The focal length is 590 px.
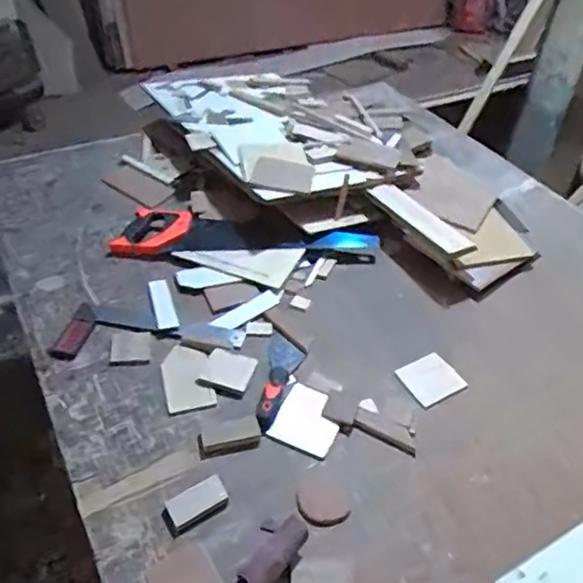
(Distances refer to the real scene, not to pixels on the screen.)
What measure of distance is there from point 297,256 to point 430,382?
14.10 inches

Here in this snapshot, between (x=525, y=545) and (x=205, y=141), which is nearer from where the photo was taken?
(x=525, y=545)

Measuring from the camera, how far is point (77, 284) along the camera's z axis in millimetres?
1066

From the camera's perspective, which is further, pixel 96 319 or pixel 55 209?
pixel 55 209

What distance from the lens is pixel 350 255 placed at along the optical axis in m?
1.189

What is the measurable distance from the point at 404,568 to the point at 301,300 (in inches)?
19.28

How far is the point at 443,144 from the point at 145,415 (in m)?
1.009

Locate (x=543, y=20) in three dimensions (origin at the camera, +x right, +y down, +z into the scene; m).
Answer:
(0.766, -0.826, 1.790)

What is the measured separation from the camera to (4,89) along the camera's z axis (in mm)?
2427

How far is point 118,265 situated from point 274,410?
446 mm

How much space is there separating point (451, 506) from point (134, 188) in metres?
0.913

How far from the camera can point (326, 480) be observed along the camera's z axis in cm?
83.2

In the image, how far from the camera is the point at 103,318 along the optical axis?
1.016m

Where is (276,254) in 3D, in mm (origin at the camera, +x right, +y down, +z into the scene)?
(-29, -73, 1151)

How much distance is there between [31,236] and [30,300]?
0.191m

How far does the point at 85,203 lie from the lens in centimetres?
128.0

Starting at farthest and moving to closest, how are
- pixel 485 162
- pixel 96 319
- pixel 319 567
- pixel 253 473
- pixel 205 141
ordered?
pixel 485 162
pixel 205 141
pixel 96 319
pixel 253 473
pixel 319 567

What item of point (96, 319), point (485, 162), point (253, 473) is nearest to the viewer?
point (253, 473)

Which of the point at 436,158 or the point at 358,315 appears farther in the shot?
the point at 436,158

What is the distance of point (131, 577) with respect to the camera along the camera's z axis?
0.719 m

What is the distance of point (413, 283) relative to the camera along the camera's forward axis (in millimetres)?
1178

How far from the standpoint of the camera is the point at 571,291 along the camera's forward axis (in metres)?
1.155

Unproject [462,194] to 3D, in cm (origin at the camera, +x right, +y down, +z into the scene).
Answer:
(38.7, -22.0, 133.1)
